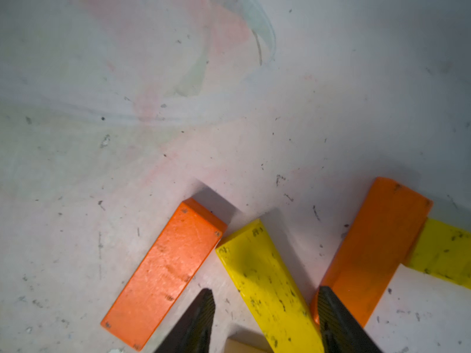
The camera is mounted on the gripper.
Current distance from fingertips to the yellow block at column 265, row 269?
2.2 cm
